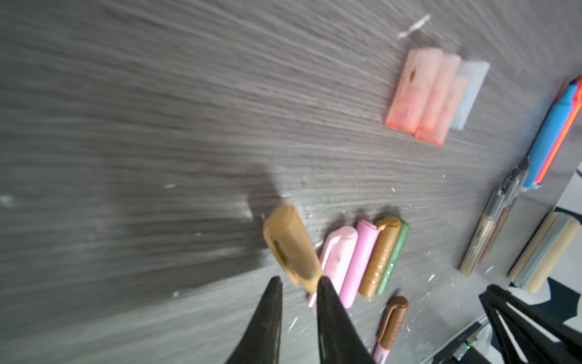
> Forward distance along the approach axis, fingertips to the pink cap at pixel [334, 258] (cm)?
Roughly 2.2 cm ahead of the tips.
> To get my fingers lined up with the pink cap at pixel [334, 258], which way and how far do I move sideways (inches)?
For the pink cap at pixel [334, 258]: 0.9 in to the right.
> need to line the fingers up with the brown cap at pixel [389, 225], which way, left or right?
I'd say right.
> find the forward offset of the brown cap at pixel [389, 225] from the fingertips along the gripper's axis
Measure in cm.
That'd be 4.3 cm.
